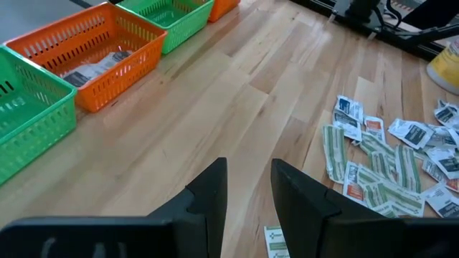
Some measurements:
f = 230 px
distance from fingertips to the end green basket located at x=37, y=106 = 0.29 metres
